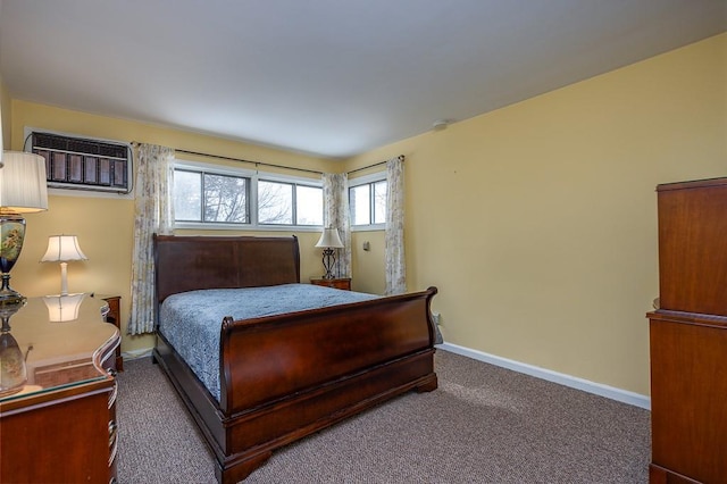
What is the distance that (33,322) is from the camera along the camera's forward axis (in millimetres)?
1397

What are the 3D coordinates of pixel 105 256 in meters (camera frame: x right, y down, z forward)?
(-2.65, 0.15, 3.43)

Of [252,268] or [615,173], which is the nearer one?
[615,173]

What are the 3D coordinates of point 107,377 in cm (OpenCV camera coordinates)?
(-60, 32, 78)

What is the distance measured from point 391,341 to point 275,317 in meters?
1.01

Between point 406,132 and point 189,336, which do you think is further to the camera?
point 406,132

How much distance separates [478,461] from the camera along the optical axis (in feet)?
6.16

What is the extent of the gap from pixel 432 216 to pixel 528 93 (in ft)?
5.22

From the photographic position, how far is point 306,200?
16.5 feet

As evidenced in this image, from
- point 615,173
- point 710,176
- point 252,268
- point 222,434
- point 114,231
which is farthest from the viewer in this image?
point 252,268

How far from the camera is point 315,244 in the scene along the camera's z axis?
5012 mm

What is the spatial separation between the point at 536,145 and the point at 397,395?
2.52 meters

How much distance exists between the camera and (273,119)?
3.56 meters

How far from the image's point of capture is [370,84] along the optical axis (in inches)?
111

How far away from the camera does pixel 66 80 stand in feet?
8.84

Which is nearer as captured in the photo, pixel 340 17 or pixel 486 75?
pixel 340 17

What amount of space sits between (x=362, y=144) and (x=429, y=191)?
3.88ft

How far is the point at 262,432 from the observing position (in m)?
1.87

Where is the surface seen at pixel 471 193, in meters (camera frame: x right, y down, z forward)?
(1.17, -0.52, 3.61)

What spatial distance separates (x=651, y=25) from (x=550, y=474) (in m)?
2.72

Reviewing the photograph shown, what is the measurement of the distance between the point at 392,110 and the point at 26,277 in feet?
12.4

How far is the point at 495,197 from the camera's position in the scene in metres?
3.40

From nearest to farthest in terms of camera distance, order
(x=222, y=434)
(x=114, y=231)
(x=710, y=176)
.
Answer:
(x=222, y=434), (x=710, y=176), (x=114, y=231)
